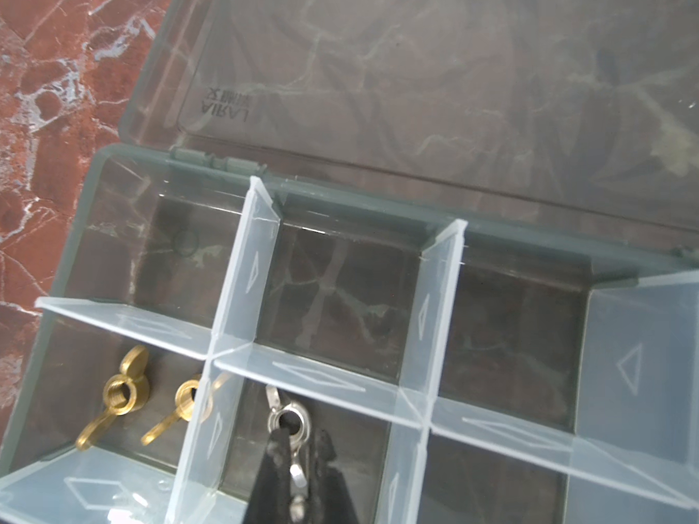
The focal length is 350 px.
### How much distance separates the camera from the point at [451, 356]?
Roughly 173mm

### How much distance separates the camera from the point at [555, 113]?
Roughly 190mm

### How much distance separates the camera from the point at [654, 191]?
Roughly 186mm

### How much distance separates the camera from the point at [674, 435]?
Roughly 125mm

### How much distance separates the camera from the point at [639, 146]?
Roughly 189mm

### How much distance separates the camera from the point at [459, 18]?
Roughly 195mm

